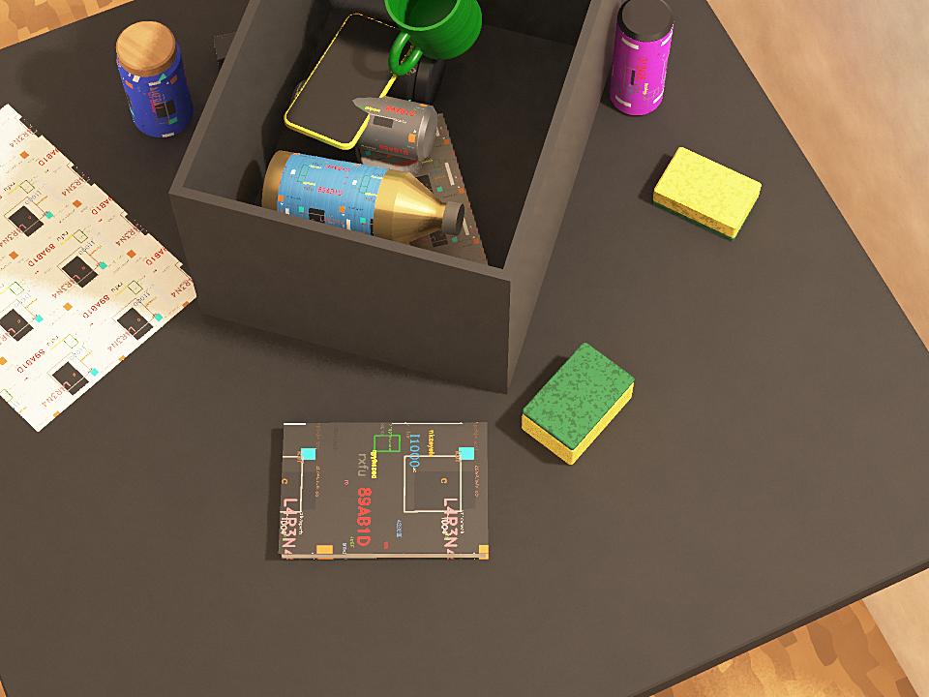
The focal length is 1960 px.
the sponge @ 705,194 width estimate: 6 cm
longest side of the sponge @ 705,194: 9 cm
